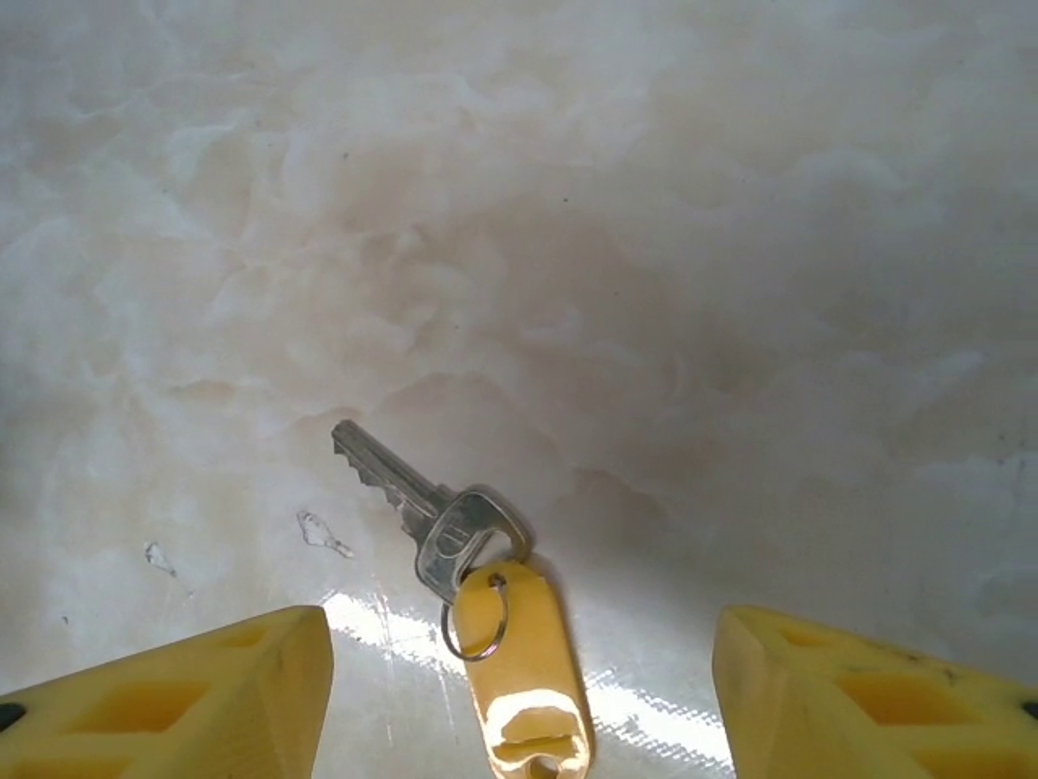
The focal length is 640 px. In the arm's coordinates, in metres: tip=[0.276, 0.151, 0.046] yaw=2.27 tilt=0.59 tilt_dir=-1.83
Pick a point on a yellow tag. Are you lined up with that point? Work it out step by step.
Yellow tag: at (527, 693)
Going straight down, the gripper lands at: (588, 575)
Offset right in the image ~ -0.012 m
Offset up in the image ~ -0.024 m
Image right, in the arm's axes = (cos(yaw), sin(yaw)) = (cos(2.27), sin(2.27)) = (-0.644, 0.765)
Image up, in the arm's axes = (-sin(yaw), cos(yaw)) = (-0.765, -0.644)
Move = offset right * image right + offset up * image up = -0.012 * (-0.644, 0.765) + (-0.024) * (-0.765, -0.644) = (0.026, 0.006) m
Goal = tip + move = (0.276, 0.151) + (0.026, 0.006) = (0.302, 0.157) m
Distance to move = sqrt(0.026**2 + 0.006**2) = 0.027 m
Lined up (within 0.02 m)? 0.027 >= 0.02, so no
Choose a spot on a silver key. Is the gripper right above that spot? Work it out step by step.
Silver key: at (448, 523)
Going straight down, the gripper lands at: (588, 575)
Offset right in the image ~ -0.030 m
Offset up in the image ~ 0.009 m
Image right, in the arm's axes = (cos(yaw), sin(yaw)) = (cos(2.27), sin(2.27)) = (-0.644, 0.765)
Image up, in the arm's axes = (-sin(yaw), cos(yaw)) = (-0.765, -0.644)
Move = offset right * image right + offset up * image up = -0.030 * (-0.644, 0.765) + 0.009 * (-0.765, -0.644) = (0.012, -0.029) m
Goal = tip + move = (0.276, 0.151) + (0.012, -0.029) = (0.288, 0.122) m
Distance to move = sqrt(0.012**2 + (-0.029)**2) = 0.031 m
Lined up (within 0.02 m)? 0.031 >= 0.02, so no
